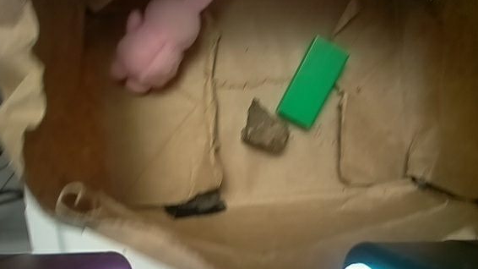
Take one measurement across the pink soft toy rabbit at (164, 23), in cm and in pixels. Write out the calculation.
Physical size ≈ 4.3 cm
Opposite edges: (139, 10), (195, 39)
Apparent size = √((195 − 139)² + (39 − 10)²) = 63 px
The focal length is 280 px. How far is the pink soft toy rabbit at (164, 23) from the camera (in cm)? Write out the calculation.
Depth = focal length × physical size / apparent size = 280 × 4.3 / 63 = 19.1 cm
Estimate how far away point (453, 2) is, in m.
0.165
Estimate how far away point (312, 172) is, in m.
0.221
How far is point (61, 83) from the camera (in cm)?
18.4
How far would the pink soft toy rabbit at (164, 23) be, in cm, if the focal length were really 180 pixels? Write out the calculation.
Depth = focal length × physical size / apparent size = 180 × 4.3 / 63 = 12.3 cm
